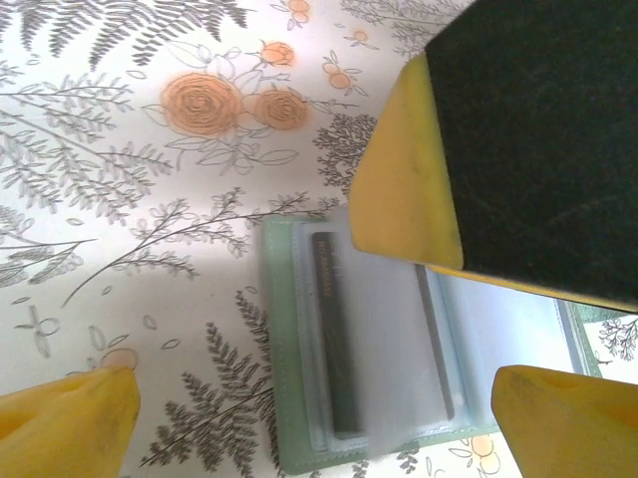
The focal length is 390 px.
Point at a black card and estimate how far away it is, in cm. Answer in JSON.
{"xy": [334, 339], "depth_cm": 16.1}
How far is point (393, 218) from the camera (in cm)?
6.6
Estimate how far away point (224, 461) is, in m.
0.14
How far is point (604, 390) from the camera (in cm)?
7.7
